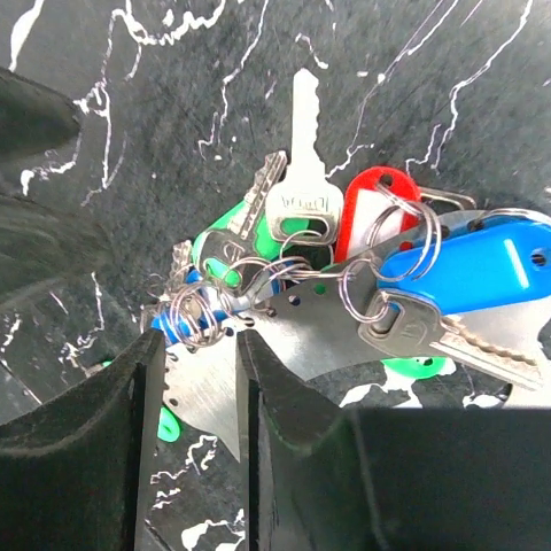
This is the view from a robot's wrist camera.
Scanning the image from left to right, is the bare silver key at pixel column 304, row 161 passed before the keys at pixel column 470, row 263? Answer: Yes.
Measuring horizontal pixel position from the image's left edge, is the keys at pixel column 470, row 263 nearer to that edge than the bare silver key at pixel column 304, row 161? Answer: No.
If this photo were flipped upside down, would the keys at pixel column 470, row 263 appear above the bare silver key at pixel column 304, row 161? Answer: Yes.
